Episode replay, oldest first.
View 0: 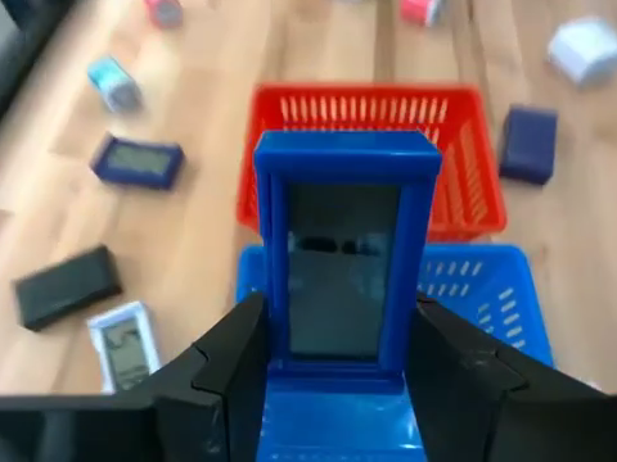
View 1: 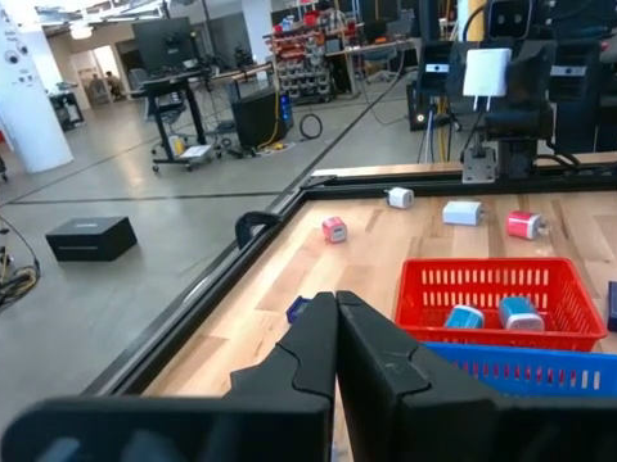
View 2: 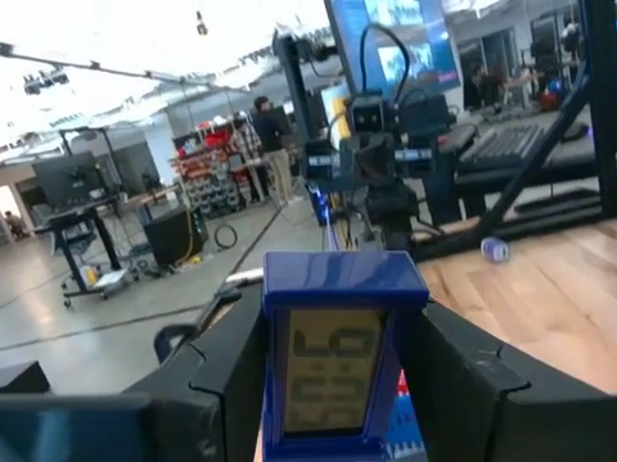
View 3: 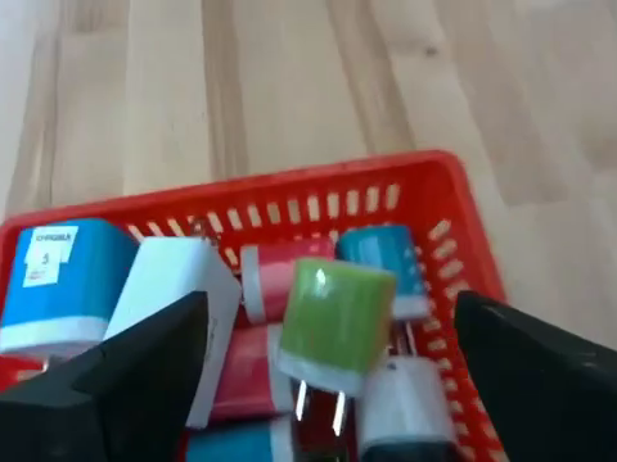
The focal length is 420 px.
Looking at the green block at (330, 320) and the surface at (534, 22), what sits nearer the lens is the green block at (330, 320).
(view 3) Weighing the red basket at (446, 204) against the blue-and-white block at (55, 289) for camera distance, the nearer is the blue-and-white block.
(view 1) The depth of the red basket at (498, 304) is 424 mm.
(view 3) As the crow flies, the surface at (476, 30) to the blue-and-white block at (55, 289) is 228 mm.
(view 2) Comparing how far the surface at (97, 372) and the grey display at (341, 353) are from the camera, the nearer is the grey display at (341, 353).
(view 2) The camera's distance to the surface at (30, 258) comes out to 5339 mm.
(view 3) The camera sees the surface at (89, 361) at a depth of 66 mm.
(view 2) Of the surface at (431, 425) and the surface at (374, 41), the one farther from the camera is the surface at (374, 41).
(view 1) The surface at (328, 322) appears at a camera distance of 85 mm.
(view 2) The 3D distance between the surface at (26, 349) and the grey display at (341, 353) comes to 3996 mm.
